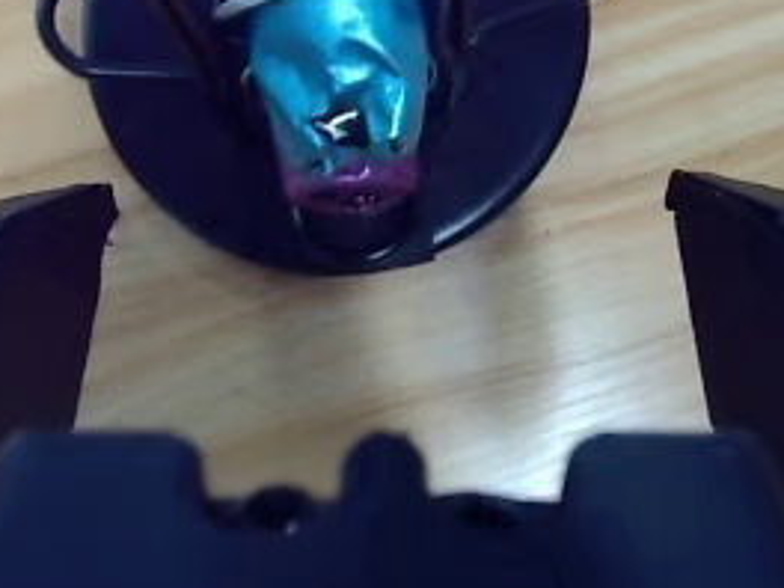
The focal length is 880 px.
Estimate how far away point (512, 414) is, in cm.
18.8
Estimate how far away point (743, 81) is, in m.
0.196
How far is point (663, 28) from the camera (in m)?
0.198
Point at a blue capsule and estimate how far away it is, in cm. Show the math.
Pixel: (345, 93)
Opposite edges: (265, 111), (431, 78)
Size in the image = √((431 - 265)² + (111 - 78)²) = 169 px
Physical size ≈ 2.8 cm
Depth = focal length · physical size / size in the image = 880 · 2.8 / 169 = 14.6 cm
